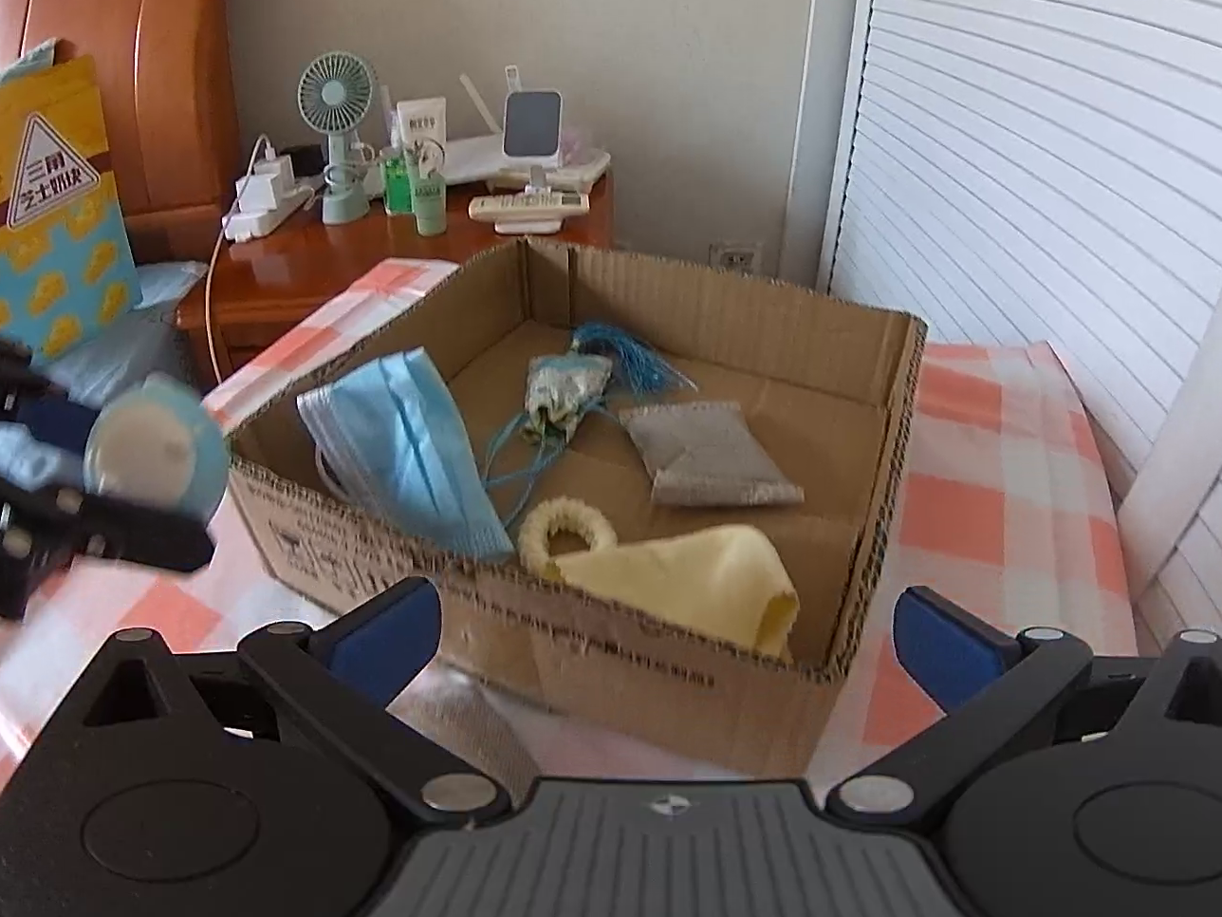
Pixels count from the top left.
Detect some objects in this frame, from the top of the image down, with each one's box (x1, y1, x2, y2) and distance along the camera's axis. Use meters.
- green desk fan: [297, 51, 375, 226]; 0.712 m
- clear plastic bag: [560, 125, 599, 167]; 0.893 m
- white power strip: [223, 156, 320, 243]; 0.734 m
- wooden nightstand: [176, 174, 614, 388]; 0.650 m
- cardboard box: [231, 241, 924, 776]; 0.411 m
- blue face mask: [297, 349, 513, 558]; 0.267 m
- blue cord: [482, 398, 615, 530]; 0.345 m
- gray packet: [620, 402, 804, 507]; 0.326 m
- cream scrunchie: [517, 497, 618, 581]; 0.299 m
- beige cloth: [552, 525, 799, 657]; 0.267 m

